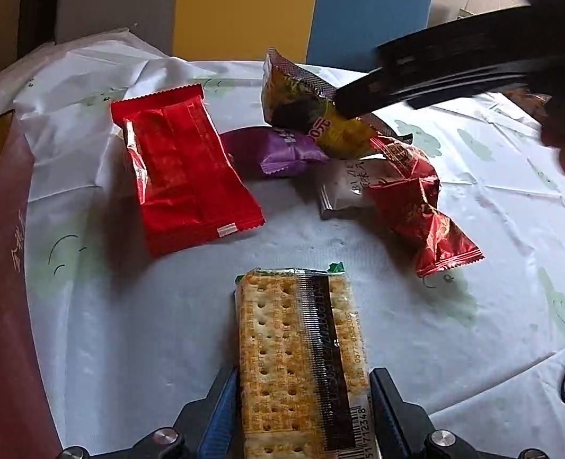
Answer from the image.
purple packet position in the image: [279, 151]
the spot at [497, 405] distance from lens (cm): 11.7
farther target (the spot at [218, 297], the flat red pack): flat red pack
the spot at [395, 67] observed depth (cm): 10.5
